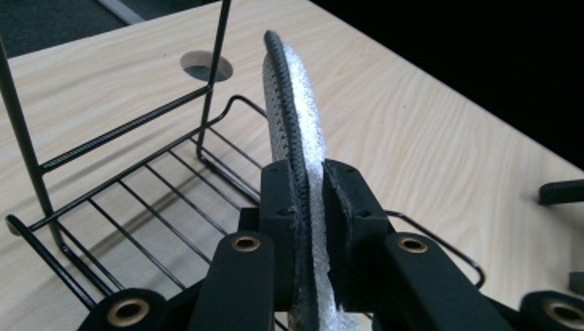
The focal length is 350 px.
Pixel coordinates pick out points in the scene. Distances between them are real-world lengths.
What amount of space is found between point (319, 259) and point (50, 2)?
6.174 ft

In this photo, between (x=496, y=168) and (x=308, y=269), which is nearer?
(x=308, y=269)

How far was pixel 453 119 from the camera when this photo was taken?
42.1 centimetres

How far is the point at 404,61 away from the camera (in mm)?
480

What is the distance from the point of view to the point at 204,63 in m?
0.350

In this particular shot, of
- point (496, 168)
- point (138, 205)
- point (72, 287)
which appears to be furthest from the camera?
point (496, 168)

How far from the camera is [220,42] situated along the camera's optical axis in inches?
7.41

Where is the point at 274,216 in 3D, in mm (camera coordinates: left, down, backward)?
(4, 11, -77)

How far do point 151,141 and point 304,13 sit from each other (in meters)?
0.325

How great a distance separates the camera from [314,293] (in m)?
0.083

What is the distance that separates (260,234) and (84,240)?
16.3 cm

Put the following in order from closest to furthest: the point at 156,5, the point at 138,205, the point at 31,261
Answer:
the point at 31,261, the point at 138,205, the point at 156,5

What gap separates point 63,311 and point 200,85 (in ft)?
0.684

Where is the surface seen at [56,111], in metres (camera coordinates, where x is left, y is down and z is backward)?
(0.169, -0.039, -0.240)

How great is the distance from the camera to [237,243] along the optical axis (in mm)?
71

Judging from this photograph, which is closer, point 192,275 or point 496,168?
point 192,275

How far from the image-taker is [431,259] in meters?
0.066

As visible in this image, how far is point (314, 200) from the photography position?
0.318 ft

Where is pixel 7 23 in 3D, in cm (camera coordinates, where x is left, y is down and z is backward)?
(110.9, -55.5, -128.6)

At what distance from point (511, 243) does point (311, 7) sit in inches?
15.37

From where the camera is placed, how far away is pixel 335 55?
0.429 meters

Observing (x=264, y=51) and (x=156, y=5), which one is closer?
(x=264, y=51)

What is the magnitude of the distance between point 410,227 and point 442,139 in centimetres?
14.6
